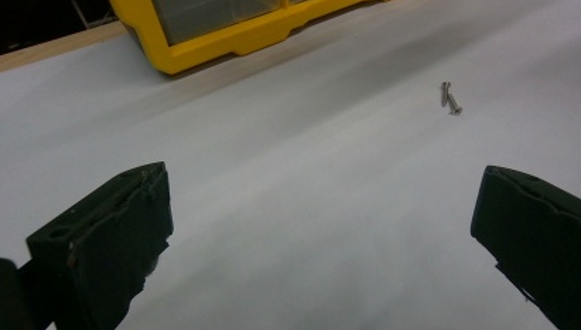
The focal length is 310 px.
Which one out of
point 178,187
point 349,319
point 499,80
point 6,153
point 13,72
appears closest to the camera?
point 349,319

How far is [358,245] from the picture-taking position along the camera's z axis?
161mm

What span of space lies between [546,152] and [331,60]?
0.18 m

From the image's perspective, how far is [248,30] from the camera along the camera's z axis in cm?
27.5

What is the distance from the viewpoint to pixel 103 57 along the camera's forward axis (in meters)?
0.30

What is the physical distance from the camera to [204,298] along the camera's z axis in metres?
0.15

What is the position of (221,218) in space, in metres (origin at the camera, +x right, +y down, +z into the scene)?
(-0.040, 0.031, 0.176)

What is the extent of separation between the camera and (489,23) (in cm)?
31.1

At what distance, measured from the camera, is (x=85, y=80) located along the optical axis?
0.911ft

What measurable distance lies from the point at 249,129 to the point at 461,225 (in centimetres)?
14.8

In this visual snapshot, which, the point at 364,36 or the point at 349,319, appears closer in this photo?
the point at 349,319

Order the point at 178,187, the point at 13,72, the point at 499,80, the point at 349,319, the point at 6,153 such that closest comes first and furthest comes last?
the point at 349,319 < the point at 178,187 < the point at 6,153 < the point at 499,80 < the point at 13,72

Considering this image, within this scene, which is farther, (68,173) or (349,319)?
(68,173)

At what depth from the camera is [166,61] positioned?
0.823 feet

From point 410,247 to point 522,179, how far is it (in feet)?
0.33

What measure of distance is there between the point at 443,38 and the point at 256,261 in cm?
27.4

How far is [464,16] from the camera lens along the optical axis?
1.061 feet

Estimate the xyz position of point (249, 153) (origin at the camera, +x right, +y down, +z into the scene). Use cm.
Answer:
(-2.8, -0.8, 20.8)

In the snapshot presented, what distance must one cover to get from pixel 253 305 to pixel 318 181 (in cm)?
8.0

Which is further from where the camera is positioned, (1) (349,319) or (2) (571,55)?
(2) (571,55)

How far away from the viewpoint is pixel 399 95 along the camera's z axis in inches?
9.50

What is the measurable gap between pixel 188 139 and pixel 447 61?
0.753 feet

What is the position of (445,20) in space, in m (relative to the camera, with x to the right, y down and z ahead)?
(0.163, -0.151, 0.318)
